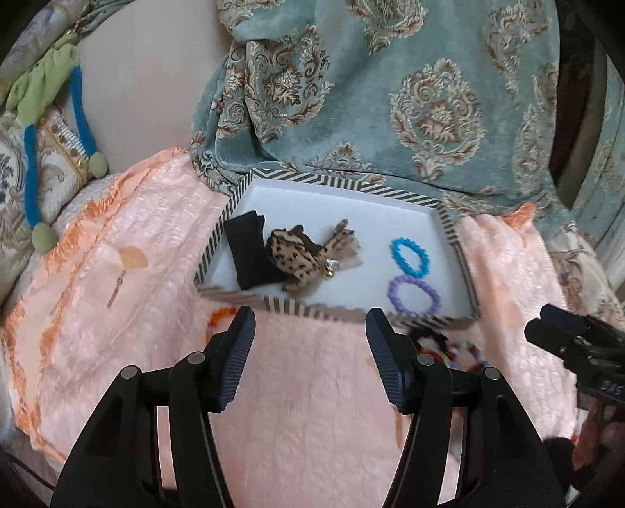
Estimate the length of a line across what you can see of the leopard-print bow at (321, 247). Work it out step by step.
Actual size ≈ 10.4 cm
Endpoints: (276, 266), (354, 235)
Size in the image = √((354 − 276)² + (266 − 235)²) = 84 px
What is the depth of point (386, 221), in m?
0.364
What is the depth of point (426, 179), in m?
0.416
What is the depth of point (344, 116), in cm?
38.0
